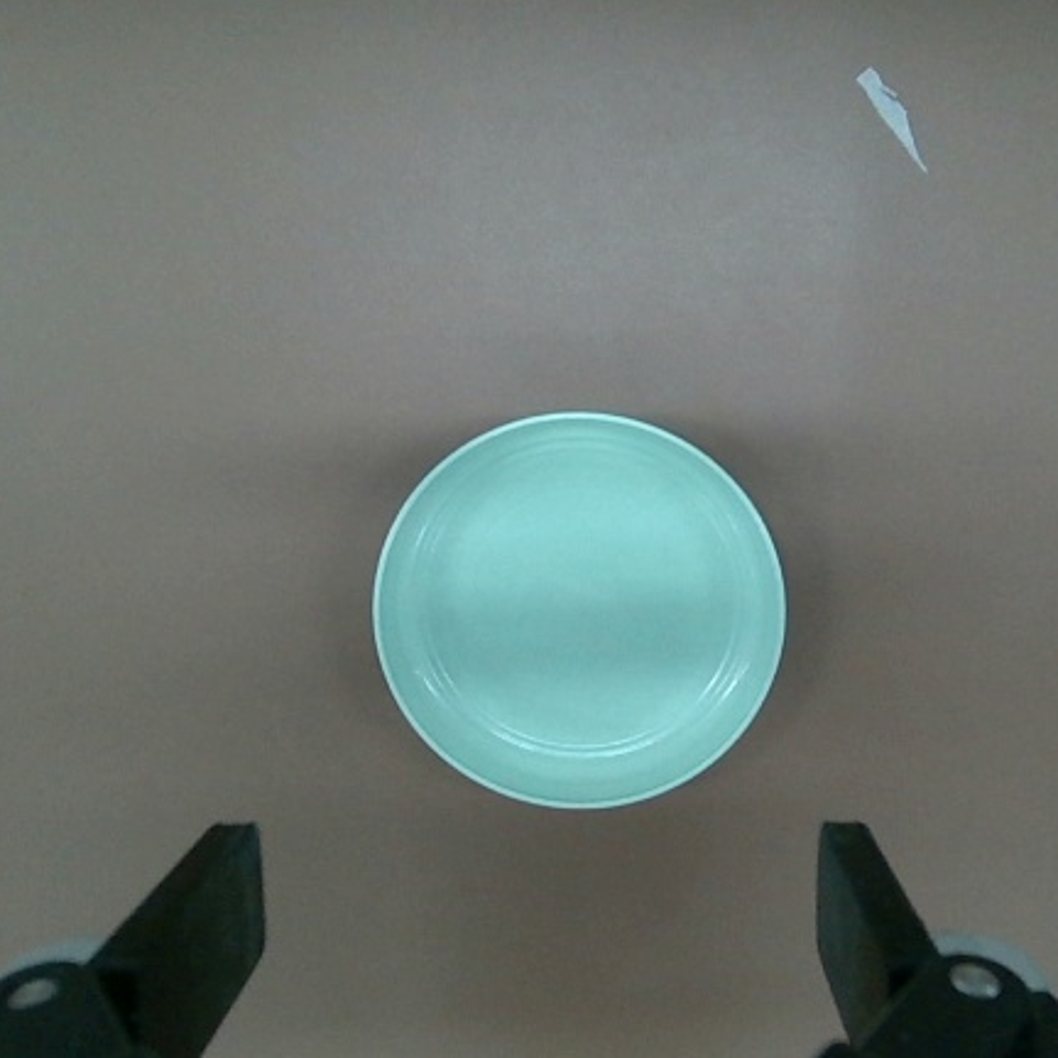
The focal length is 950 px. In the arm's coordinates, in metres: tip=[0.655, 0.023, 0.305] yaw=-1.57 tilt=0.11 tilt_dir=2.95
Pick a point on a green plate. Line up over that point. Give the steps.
Green plate: pixel (576, 613)
Where the gripper would land: (595, 489)
Error right in the image ≈ -0.011 m
Error up in the image ≈ -0.063 m
Image right, in the arm's axes = (cos(yaw), sin(yaw)) = (cos(-1.57), sin(-1.57)) = (0.001, -1.000)
Image up, in the arm's axes = (-sin(yaw), cos(yaw)) = (1.000, 0.001)
Move = error right × image right + error up × image up = -0.011 × (0.001, -1.000) + (-0.063) × (1.000, 0.001) = (-0.063, 0.011) m
Target = tip + move = (0.655, 0.023) + (-0.063, 0.011) = (0.592, 0.034) m
Distance to move = √((-0.063)² + 0.011²) = 0.064 m
Lined up already (within 0.02 m)? 0.064 ≥ 0.02, so no
